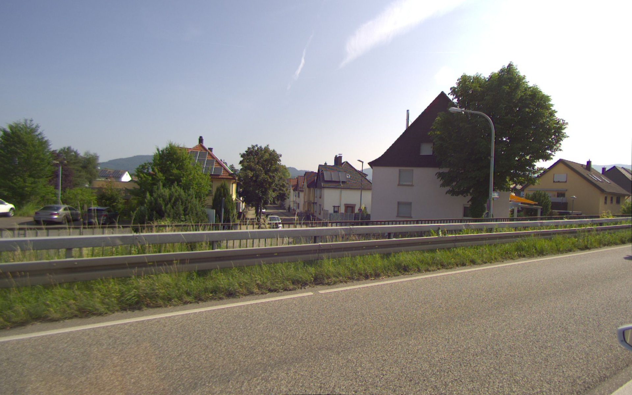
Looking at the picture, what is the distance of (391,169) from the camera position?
30907mm

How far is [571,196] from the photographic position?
4475 cm

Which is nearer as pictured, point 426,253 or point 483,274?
point 483,274

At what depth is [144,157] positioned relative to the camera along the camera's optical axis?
28898 millimetres

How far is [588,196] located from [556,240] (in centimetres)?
4338

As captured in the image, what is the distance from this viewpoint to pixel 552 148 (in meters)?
22.5

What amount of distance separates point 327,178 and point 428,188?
24.9 metres

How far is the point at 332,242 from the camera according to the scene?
20.7ft

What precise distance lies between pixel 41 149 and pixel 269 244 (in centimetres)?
3421

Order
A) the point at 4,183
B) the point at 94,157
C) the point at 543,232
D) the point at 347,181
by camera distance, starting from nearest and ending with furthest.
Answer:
the point at 543,232
the point at 4,183
the point at 347,181
the point at 94,157

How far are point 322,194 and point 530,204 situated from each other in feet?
96.5

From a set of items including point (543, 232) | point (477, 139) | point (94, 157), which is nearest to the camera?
point (543, 232)

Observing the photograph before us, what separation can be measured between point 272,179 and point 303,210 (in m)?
43.2

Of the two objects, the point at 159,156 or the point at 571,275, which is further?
the point at 159,156

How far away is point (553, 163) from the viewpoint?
46.7 meters

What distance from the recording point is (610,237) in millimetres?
12797

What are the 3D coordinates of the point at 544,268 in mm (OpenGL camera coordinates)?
(5250, -1523, -7534)

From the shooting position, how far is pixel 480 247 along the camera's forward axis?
872 centimetres

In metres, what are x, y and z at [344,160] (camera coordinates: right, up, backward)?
(4.56, 6.73, -56.98)

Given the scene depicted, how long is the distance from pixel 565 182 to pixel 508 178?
28.0m

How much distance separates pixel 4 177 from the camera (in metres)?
28.8

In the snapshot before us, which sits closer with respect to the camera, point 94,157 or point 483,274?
point 483,274

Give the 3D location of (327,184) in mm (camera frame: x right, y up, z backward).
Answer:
(1401, 2416, -52535)
